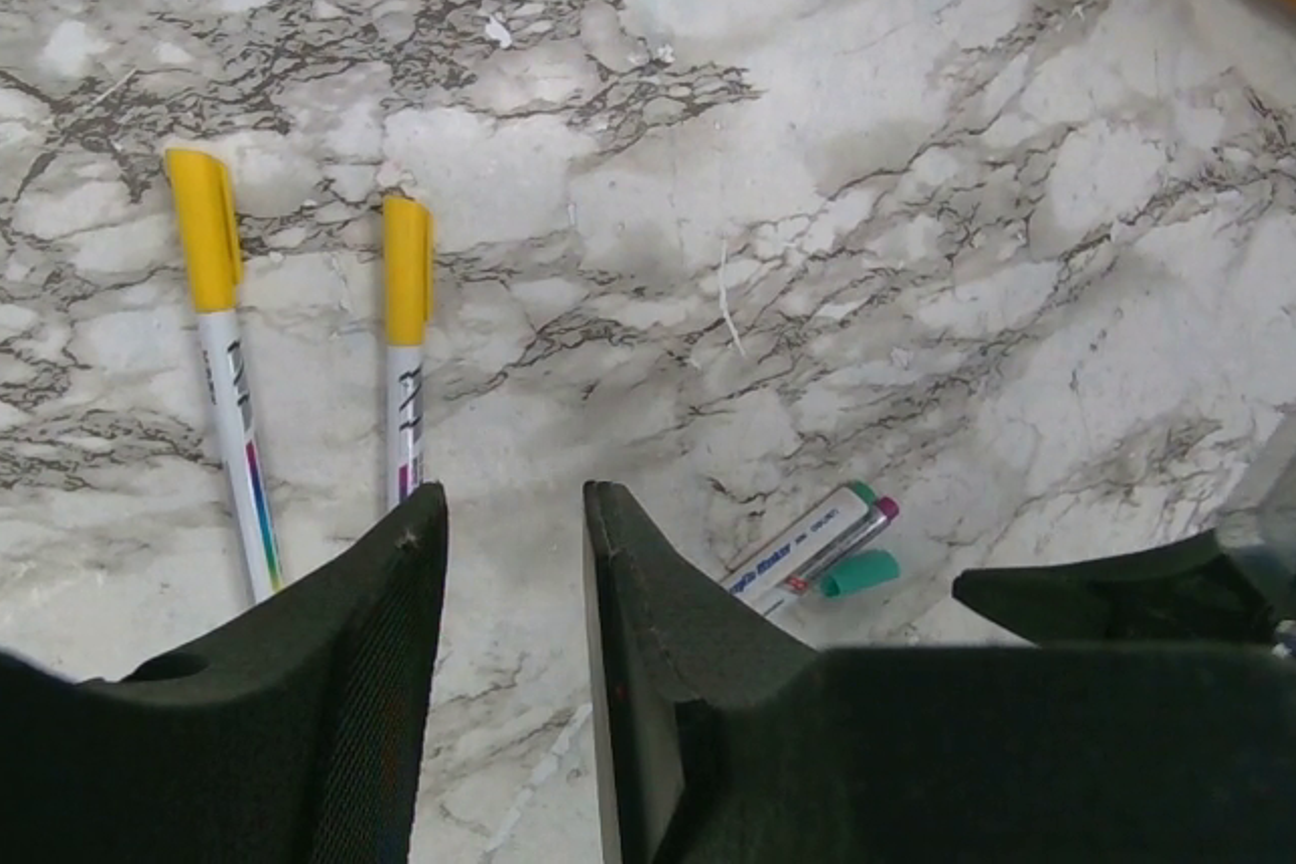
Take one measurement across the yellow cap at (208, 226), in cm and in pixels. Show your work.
Actual span ≈ 4.1 cm
Edge pixels: (193, 151), (225, 309)
Apparent span = √((225 - 193)² + (309 - 151)²) = 161 px
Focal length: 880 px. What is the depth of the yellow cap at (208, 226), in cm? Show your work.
Distance = focal length × actual span / apparent span = 880 × 4.1 / 161 = 22.4 cm
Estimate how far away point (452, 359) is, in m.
0.267
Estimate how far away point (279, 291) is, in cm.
24.4
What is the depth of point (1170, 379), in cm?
39.8
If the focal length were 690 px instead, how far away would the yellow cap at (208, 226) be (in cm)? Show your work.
Distance = focal length × actual span / apparent span = 690 × 4.1 / 161 = 17.6 cm
